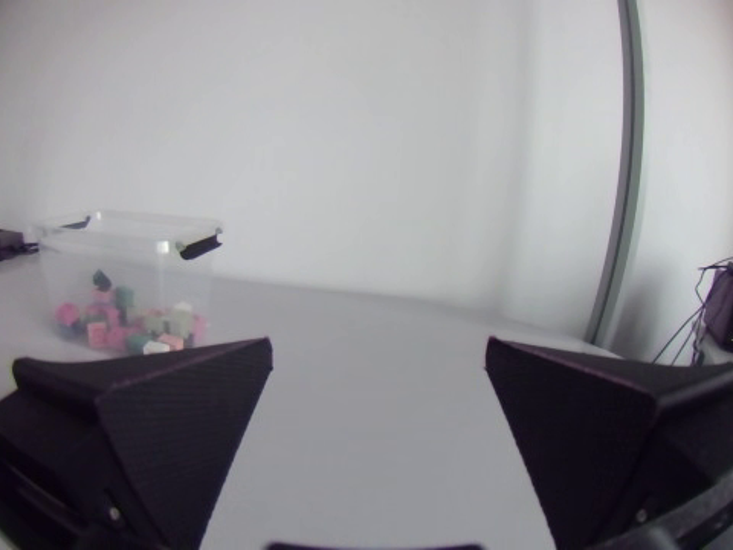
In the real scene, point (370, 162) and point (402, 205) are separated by 12 cm, point to point.
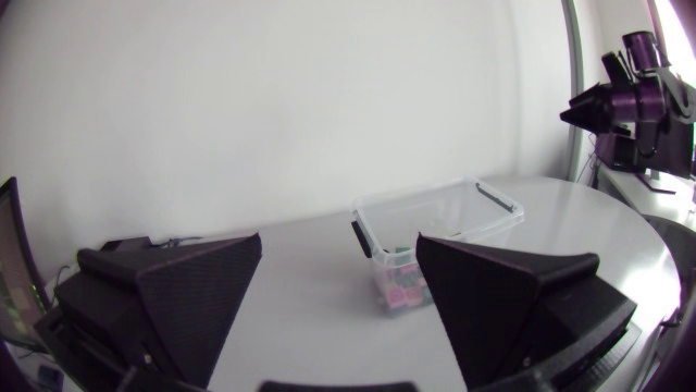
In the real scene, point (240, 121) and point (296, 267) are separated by 42 cm, point to point.
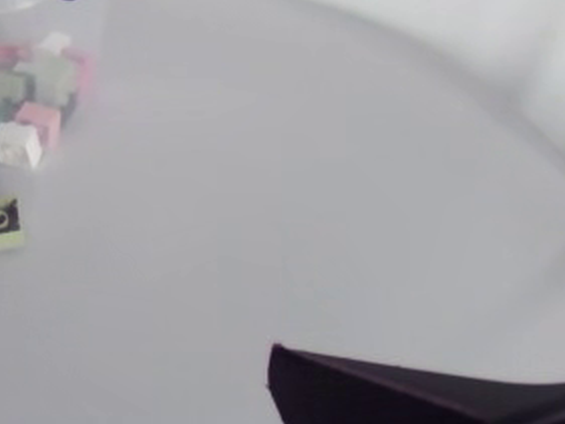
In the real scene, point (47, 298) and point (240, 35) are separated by 39 cm, point to point.
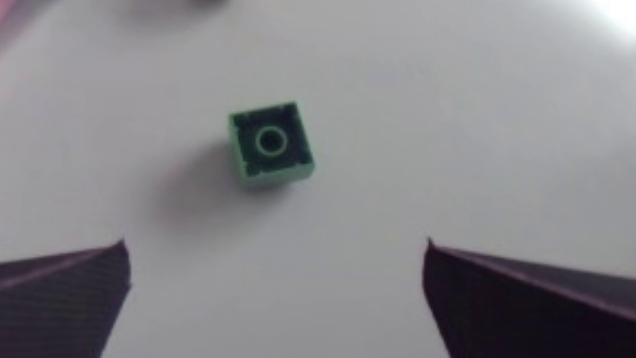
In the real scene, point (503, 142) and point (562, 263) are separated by 7 cm, point to point.
